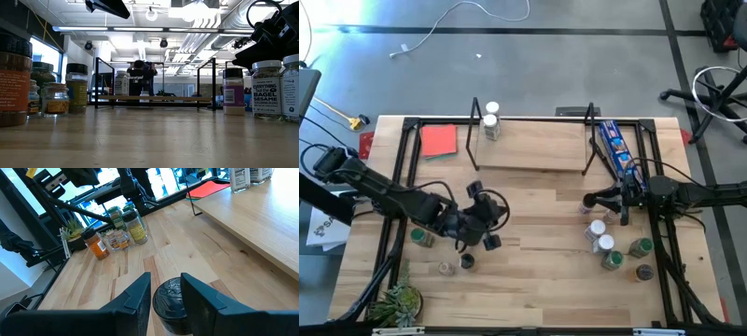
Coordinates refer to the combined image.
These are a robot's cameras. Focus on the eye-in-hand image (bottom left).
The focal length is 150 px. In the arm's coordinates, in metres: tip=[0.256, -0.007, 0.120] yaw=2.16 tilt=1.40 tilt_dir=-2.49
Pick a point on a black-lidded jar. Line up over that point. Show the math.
Black-lidded jar: at (170, 303)
Where the gripper would land: (175, 298)
Error right in the picture ≈ -0.005 m
Error up in the picture ≈ -0.004 m
Picture right, in the arm's axes = (cos(yaw), sin(yaw)) = (cos(2.16), sin(2.16)) = (-0.556, 0.831)
Picture up, in the arm's axes = (-sin(yaw), cos(yaw)) = (-0.831, -0.556)
Move = error right · picture right + error up · picture up = -0.005 · (-0.556, 0.831) + (-0.004) · (-0.831, -0.556) = (0.006, -0.002) m
Target = tip + move = (0.256, -0.007) + (0.006, -0.002) = (0.262, -0.009) m
Length of the move = √(0.006² + (-0.002)²) = 0.006 m
Lined up before moving (within 0.02 m)? 0.006 < 0.02, so yes
